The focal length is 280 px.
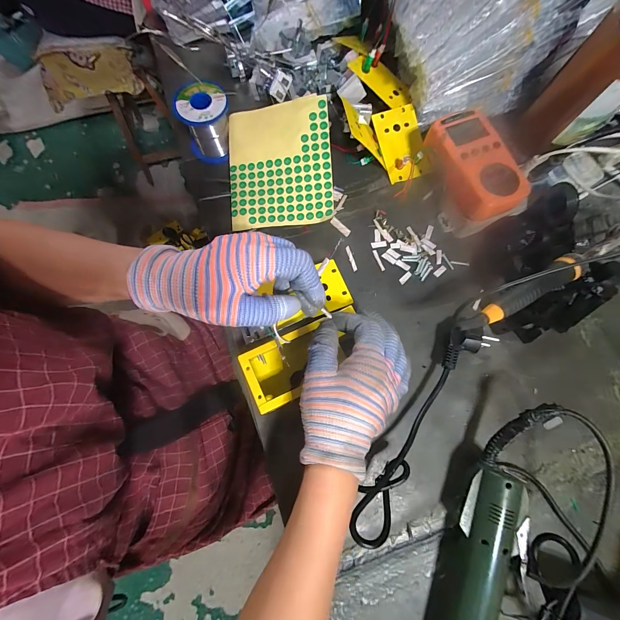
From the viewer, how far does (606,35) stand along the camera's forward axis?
28.9 cm

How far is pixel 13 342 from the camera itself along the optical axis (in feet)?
0.661

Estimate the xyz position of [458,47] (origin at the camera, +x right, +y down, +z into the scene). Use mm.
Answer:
(167, -294, 313)

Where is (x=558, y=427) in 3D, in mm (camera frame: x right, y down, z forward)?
(276, 130, 310)

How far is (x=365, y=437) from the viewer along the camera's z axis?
0.207 m

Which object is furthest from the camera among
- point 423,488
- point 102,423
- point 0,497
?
point 423,488

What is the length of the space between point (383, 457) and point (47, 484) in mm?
278

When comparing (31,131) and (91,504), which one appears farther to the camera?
(31,131)

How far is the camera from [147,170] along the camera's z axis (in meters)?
1.309

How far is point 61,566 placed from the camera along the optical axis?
0.565 feet

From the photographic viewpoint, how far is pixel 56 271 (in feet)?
0.765

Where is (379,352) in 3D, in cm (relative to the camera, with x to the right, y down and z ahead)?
(5.5, 3.3, 22.1)

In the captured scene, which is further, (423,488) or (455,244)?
(455,244)

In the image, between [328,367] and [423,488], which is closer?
[328,367]

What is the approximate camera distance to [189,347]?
439 millimetres

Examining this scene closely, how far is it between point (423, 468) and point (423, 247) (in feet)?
0.836

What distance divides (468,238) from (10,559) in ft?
1.568

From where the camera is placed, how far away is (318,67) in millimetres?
395

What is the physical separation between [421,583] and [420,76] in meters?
0.561

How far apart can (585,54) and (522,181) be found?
160 millimetres

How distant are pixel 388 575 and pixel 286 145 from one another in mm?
485

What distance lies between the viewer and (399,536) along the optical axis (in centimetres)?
28.0

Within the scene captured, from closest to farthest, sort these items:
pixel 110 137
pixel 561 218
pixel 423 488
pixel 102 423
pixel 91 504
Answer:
pixel 91 504 → pixel 102 423 → pixel 423 488 → pixel 561 218 → pixel 110 137
